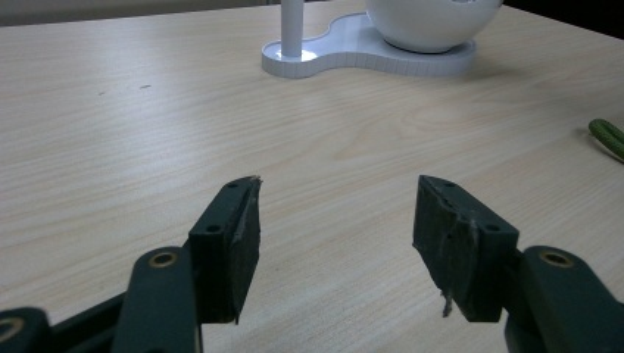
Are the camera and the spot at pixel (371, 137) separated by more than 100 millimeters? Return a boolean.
True
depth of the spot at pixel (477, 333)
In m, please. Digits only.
0.129
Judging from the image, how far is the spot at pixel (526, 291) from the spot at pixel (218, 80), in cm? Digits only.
27.4
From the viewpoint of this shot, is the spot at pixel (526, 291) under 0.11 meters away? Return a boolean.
True
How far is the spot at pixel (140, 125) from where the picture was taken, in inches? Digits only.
8.7
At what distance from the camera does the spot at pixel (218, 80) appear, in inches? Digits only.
11.1
